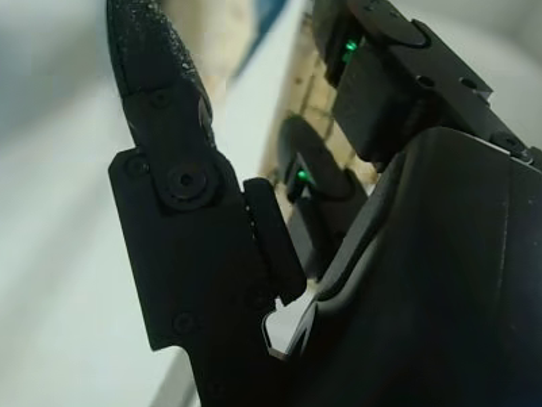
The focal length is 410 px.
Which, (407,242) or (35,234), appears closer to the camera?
(407,242)

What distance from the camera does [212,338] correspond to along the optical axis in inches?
2.83

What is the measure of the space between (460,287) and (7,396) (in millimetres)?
202

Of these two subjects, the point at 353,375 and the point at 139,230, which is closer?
the point at 353,375

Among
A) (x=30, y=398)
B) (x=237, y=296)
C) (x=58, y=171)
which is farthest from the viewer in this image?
(x=30, y=398)

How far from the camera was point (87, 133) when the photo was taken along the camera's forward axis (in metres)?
0.164

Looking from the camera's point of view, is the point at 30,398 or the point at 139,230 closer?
the point at 139,230

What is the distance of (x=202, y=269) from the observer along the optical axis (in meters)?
0.074

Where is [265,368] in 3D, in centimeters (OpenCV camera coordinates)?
(-0.1, 2.9, 7.1)

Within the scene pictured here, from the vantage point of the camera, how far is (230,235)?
2.99 inches

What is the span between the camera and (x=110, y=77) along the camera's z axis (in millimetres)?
165

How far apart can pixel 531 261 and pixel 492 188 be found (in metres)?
0.013

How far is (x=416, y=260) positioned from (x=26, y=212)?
0.457 feet

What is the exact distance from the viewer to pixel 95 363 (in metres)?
0.271

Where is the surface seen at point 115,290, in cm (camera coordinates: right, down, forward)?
(-9.6, 5.4, 25.5)

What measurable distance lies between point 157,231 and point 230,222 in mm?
13

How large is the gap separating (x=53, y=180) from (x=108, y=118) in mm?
36

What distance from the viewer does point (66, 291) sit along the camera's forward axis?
19.8cm

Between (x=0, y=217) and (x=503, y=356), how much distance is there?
0.145 m

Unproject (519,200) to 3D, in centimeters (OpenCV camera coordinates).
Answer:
(4.2, 0.0, 6.6)

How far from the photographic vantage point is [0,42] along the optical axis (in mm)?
111

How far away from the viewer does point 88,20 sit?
140 millimetres

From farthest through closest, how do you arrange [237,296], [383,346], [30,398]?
[30,398] > [237,296] > [383,346]
